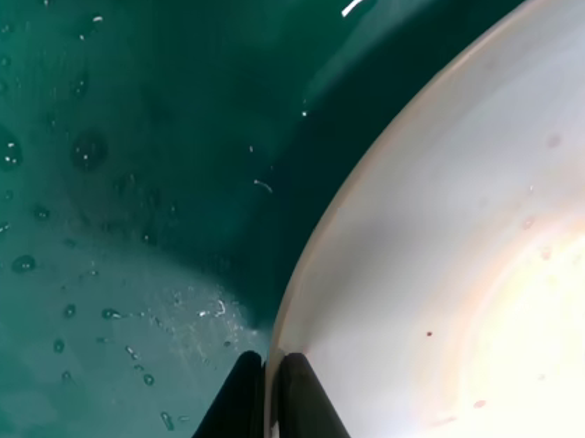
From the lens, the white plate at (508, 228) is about 4.0 in away.
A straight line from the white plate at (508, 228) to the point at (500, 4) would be 1.8 in long.
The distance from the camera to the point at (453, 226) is 3.9 in.
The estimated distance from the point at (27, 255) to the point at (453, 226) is 3.6 in.
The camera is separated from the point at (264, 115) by 3.3 in.
